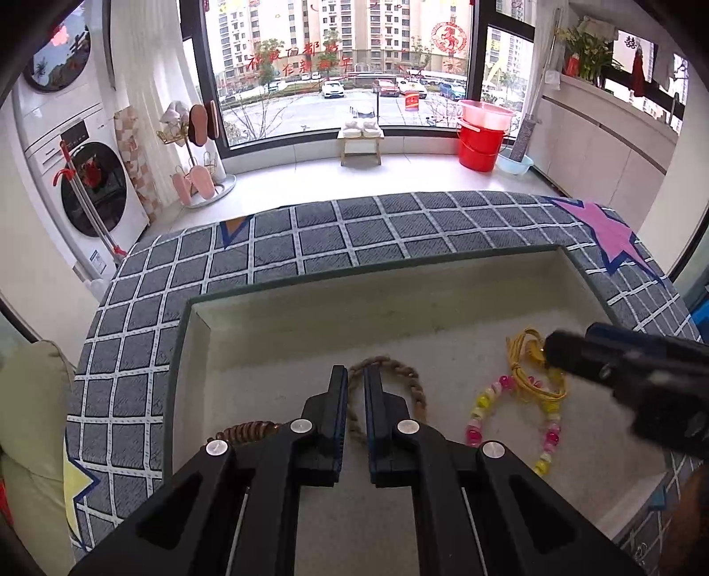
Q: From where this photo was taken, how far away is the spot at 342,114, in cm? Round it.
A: 150
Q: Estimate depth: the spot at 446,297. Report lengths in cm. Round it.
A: 18
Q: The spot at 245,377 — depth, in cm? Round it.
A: 15
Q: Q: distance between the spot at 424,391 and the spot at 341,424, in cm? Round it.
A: 8
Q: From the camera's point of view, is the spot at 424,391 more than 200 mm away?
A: No
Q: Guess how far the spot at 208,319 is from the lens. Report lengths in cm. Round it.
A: 16
